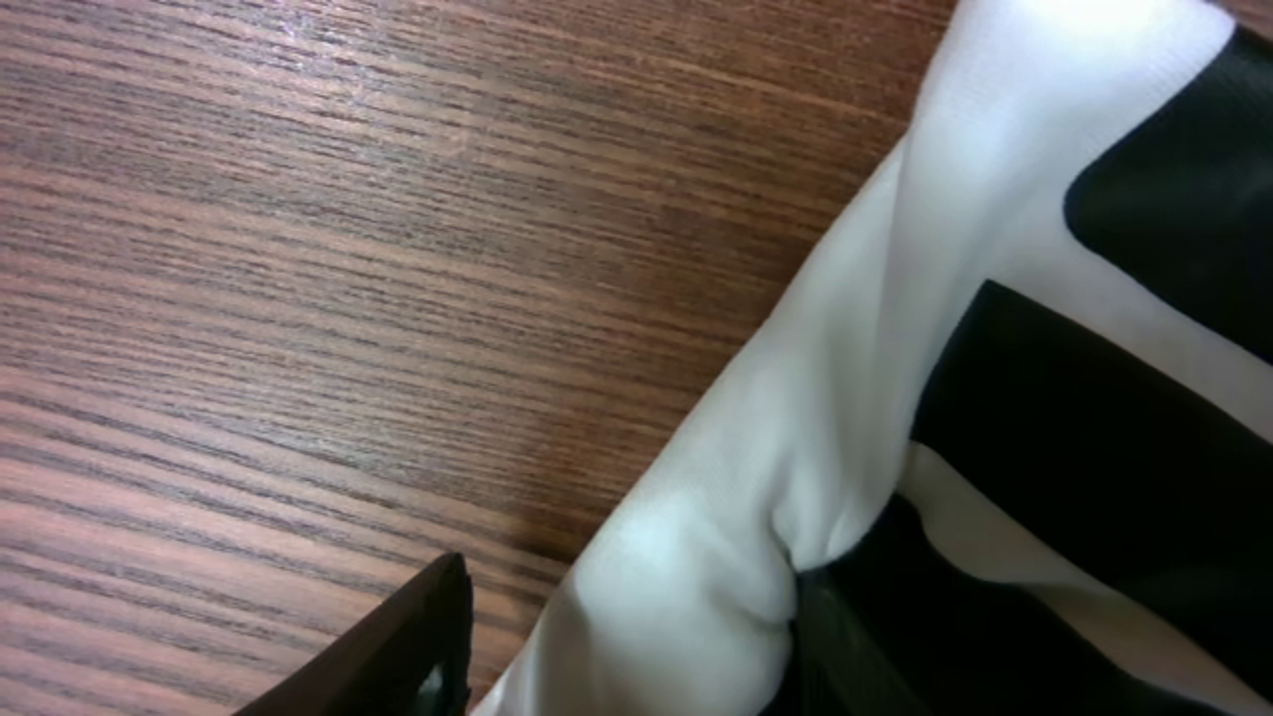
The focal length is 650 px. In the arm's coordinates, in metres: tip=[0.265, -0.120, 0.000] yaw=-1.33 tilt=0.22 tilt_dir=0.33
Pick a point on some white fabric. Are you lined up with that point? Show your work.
White fabric: pixel (758, 498)
Going straight down, the gripper lands at: (632, 587)
Gap right in the picture ~ 0.017 m
Gap up in the picture ~ 0.018 m
Picture right, in the arm's axes = (cos(yaw), sin(yaw)) = (cos(-1.33), sin(-1.33)) = (0.238, -0.971)
Picture up, in the arm's axes = (-sin(yaw), cos(yaw)) = (0.971, 0.238)
Move = gap right * picture right + gap up * picture up = 0.017 * (0.238, -0.971) + 0.018 * (0.971, 0.238) = (0.022, -0.012) m
Target = tip + move = (0.265, -0.120) + (0.022, -0.012) = (0.287, -0.132) m
Length of the move = sqrt(0.022**2 + (-0.012)**2) = 0.025 m
Lined up (within 0.02 m)? 0.025 >= 0.02, so no
